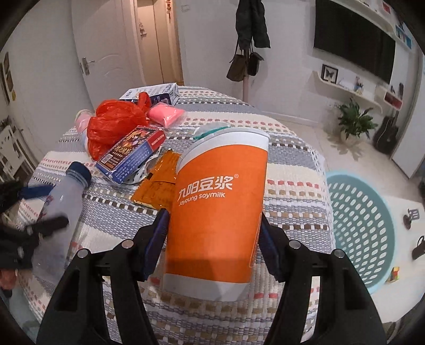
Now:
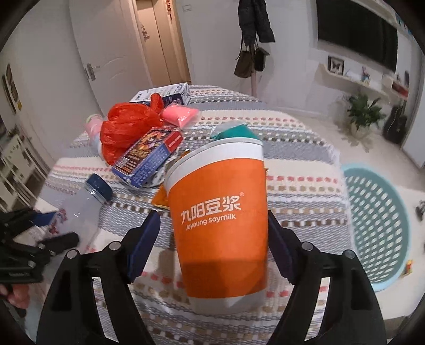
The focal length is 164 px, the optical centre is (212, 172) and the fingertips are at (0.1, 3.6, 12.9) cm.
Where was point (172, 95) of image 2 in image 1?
[160, 95]
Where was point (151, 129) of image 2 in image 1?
[136, 127]
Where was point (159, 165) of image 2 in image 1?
[141, 162]
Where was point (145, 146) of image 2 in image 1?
[129, 143]
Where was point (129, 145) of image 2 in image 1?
[114, 142]
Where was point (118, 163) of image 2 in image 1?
[103, 159]
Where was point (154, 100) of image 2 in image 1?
[141, 98]
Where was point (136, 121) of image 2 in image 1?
[122, 119]
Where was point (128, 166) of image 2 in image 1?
[111, 162]
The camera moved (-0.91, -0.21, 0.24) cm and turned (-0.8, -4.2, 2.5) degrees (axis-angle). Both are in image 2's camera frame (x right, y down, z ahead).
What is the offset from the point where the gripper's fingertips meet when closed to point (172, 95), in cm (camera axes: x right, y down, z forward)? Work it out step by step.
Same point in image 1: (160, 95)
Lens distortion: too large to triangulate
Depth by eye ≈ 28.3 cm
Right of the camera ≈ -7.7 cm
Down from the camera ≈ -14.7 cm
From the fingertips = (right, down, depth) − fingertips = (-7.7, -14.7, 28.3) − (0.1, 3.6, 12.9) = (-7.8, -18.3, 15.4) cm
Would closing now pinch that exact spot? no
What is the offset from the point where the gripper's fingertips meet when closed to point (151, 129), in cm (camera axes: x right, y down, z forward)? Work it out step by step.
Same point in image 1: (136, 127)
Lens distortion: too large to triangulate
Depth by eye ≈ 21.9 cm
Right of the camera ≈ -8.8 cm
Down from the camera ≈ -6.2 cm
From the fingertips = (right, down, depth) − fingertips = (-8.8, -6.2, 21.9) − (0.1, 3.6, 12.9) = (-8.9, -9.8, 9.0) cm
Would closing now pinch that exact spot? no
